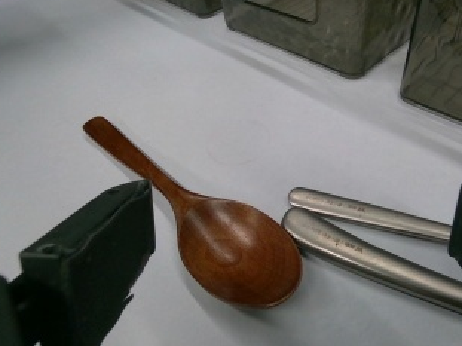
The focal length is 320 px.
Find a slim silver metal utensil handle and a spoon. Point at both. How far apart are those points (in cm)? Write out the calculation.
Slim silver metal utensil handle: pixel (320, 238), depth ≈ 14.3 cm
Spoon: pixel (239, 253), depth ≈ 12.6 cm
Difference in the image plane ≈ 3.4 cm
Depth difference = 14.3 - 12.6 = 1.7 cm
Total distance = √(difference in the image plane² + depth difference²) = √(3.4² + 1.7²) = 3.8 cm
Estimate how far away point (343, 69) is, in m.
0.225
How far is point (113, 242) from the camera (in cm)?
6.6
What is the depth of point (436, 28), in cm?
16.5
